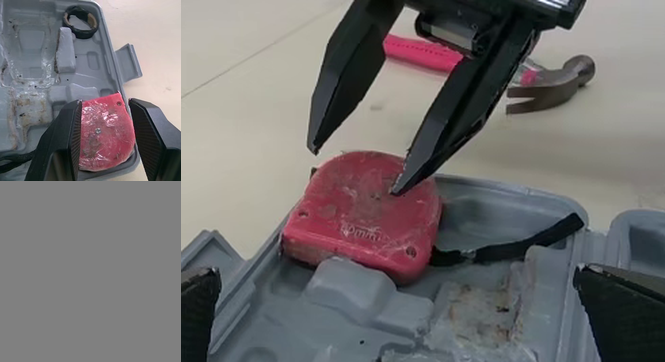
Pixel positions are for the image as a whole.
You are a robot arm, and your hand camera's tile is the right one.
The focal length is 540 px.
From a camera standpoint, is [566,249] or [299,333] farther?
[566,249]

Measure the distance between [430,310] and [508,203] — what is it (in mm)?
69

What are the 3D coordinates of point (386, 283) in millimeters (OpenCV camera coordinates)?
(-14, 38, 193)

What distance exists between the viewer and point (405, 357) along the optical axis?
0.556ft

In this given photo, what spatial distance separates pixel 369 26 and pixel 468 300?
0.11 meters

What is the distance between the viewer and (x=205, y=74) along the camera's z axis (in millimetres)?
400

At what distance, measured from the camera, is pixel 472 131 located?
8.15 inches

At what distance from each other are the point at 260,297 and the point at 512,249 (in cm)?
9.9

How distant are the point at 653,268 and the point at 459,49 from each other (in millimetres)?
115

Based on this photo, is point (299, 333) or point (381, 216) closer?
point (299, 333)

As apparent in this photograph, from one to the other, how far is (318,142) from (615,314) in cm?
14.8

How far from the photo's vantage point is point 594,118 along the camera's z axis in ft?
1.07

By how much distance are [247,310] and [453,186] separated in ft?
0.34

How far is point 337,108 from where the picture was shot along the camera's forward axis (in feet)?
0.69

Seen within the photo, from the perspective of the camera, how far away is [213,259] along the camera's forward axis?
0.19 m

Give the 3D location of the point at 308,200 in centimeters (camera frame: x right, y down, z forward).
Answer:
(-4.7, 0.8, 21.3)

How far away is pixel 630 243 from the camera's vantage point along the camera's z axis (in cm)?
21.7

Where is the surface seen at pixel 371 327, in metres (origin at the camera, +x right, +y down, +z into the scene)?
(-0.018, 0.051, 0.180)

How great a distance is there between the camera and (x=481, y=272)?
204mm

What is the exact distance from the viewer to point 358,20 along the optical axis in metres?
0.21
